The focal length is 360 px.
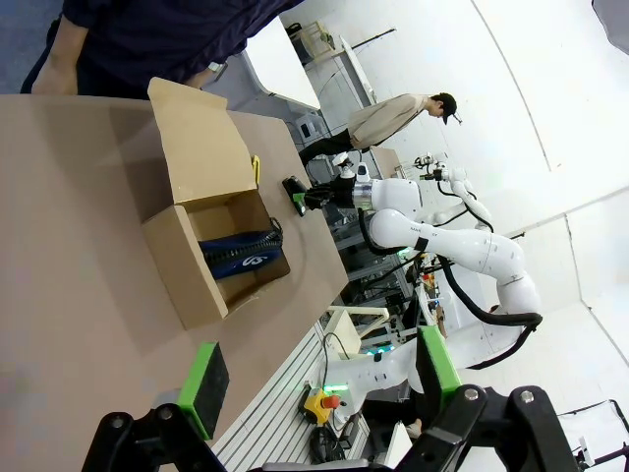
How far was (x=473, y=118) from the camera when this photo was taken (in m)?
3.709

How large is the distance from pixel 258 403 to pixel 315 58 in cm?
426.6

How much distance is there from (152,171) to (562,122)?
169.74 inches

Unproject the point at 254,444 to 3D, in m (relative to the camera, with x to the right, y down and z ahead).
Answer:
(-0.145, 0.479, 0.738)

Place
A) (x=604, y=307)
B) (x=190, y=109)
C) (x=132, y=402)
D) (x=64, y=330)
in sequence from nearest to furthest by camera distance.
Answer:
(x=64, y=330) < (x=132, y=402) < (x=190, y=109) < (x=604, y=307)

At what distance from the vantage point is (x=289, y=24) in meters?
4.258

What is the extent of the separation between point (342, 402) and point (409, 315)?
2.034m

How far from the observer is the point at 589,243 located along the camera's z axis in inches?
136.38

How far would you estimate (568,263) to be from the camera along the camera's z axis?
364.0 centimetres

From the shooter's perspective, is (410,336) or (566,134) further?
(566,134)

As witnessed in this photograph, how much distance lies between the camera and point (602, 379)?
2282 millimetres

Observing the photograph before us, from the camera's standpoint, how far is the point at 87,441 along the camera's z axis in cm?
31.6

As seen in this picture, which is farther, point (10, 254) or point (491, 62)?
point (491, 62)

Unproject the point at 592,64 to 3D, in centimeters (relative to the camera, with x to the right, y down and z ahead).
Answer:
(322.8, -206.3, 286.6)

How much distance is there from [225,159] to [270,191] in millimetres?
314

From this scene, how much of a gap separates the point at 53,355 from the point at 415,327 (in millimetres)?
2691

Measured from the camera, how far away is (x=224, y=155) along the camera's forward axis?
0.613 metres

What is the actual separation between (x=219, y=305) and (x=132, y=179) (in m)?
0.250

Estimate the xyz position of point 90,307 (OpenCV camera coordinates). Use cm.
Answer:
(-29.0, 8.5, 39.3)

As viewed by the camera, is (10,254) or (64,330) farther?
(64,330)

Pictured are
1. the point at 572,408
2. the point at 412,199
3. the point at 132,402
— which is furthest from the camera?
the point at 572,408

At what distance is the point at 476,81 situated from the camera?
356.4cm

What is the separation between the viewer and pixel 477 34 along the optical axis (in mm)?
3388
